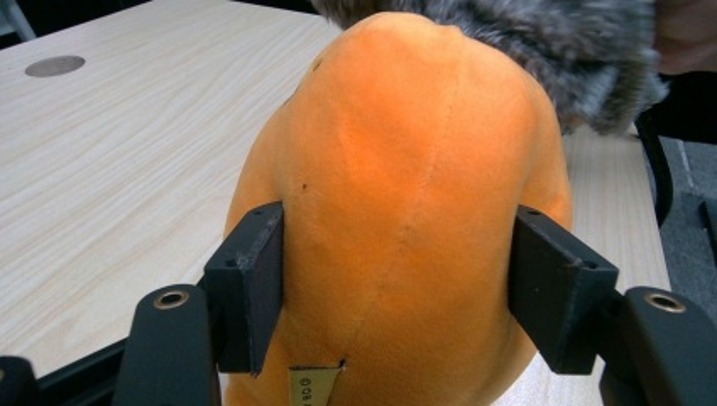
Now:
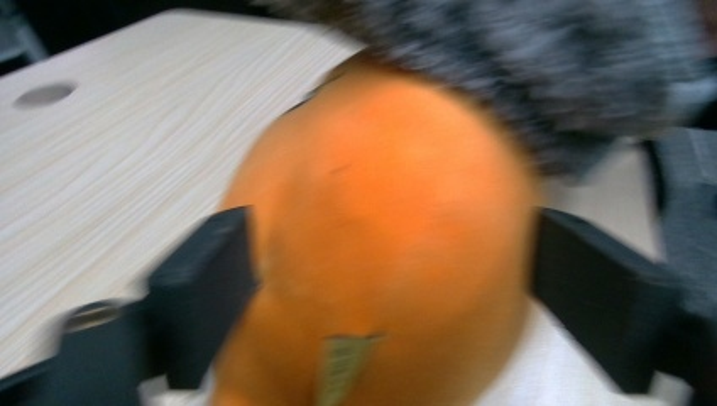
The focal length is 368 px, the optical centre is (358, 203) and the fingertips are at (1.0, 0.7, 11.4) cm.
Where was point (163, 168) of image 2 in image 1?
[179, 141]
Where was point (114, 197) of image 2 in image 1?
[131, 166]
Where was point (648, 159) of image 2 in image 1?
[645, 152]
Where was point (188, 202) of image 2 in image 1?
[205, 174]
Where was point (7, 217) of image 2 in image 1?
[24, 180]
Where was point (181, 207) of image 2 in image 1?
[199, 179]
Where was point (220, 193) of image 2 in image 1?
[237, 171]
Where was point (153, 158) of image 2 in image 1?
[169, 131]
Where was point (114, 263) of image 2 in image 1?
[133, 229]
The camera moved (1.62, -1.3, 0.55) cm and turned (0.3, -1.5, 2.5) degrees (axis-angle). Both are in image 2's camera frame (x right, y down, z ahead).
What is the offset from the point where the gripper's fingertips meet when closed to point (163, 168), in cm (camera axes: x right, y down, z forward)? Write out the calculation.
In image 1: (179, 141)
Lens distortion: small
With the camera's turn undone = (179, 141) rotated by (-0.3, 1.5, -2.5) degrees = (188, 151)
Parallax in x = 188 - 163 = 25 px
Pixels from centre = 188 - 358 = -170 px
Depth = (focal length · move right - pixels from centre · move ahead) / parallax = (368 · 1.62 - (-170) · 0.55) / 25 = (596.16 - (-93.5)) / 25 = 689.66 / 25 = 27.6 cm
Right of the camera ≈ -14.8 cm
Down from the camera ≈ -2.6 cm
From the fingertips = (right, down, depth) - fingertips = (-14.8, -2.6, 27.6) - (1.0, 0.7, 11.4) = (-15.8, -3.3, 16.2) cm
Is that point where the fingertips would close? no
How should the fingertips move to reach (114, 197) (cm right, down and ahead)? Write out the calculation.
In image 1: (131, 166)
Lens distortion: small
With the camera's turn undone = (131, 166) rotated by (-0.3, 1.5, -2.5) degrees = (143, 178)
Parallax in x = 143 - 114 = 29 px
Pixels from centre = 143 - 358 = -215 px
Depth = (focal length · move right - pixels from centre · move ahead) / parallax = (368 · 1.62 - (-215) · 0.55) / 29 = (596.16 - (-118.25)) / 29 = 714.41 / 29 = 24.6 cm
Right of the camera ≈ -16.5 cm
Down from the camera ≈ -0.4 cm
From the fingertips = (right, down, depth) - fingertips = (-16.5, -0.4, 24.6) - (1.0, 0.7, 11.4) = (-17.5, -1.1, 13.2) cm
Is that point where the fingertips would close? no
